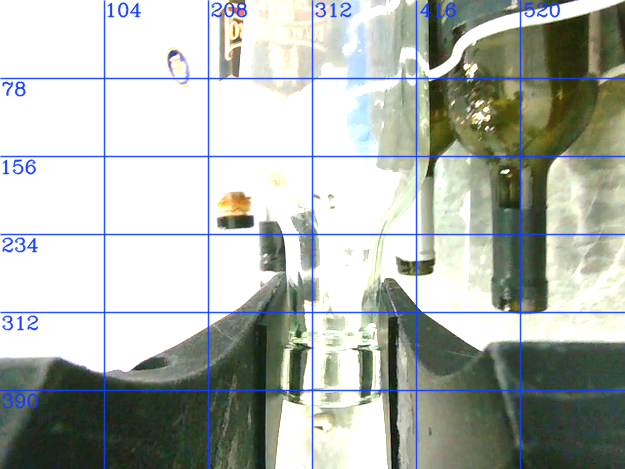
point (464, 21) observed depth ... 190mm
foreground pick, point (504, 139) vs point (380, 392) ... point (380, 392)
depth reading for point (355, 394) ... 121mm
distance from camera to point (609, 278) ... 211mm
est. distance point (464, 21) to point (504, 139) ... 59mm
